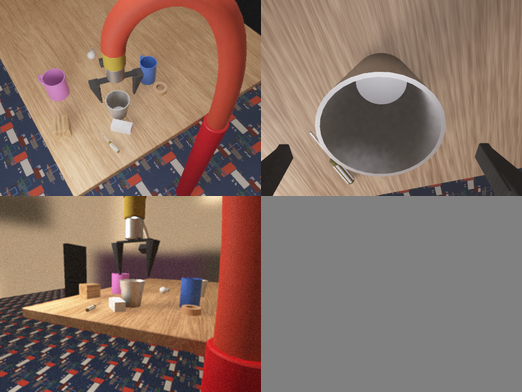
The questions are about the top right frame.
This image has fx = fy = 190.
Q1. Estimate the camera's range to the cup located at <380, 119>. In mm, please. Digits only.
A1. 190

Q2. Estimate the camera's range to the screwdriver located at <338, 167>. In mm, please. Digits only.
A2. 244

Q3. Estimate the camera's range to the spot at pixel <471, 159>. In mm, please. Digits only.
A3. 262

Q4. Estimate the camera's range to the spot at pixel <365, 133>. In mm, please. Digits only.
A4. 170

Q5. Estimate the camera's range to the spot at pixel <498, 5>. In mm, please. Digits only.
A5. 170

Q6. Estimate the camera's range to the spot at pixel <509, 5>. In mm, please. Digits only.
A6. 171

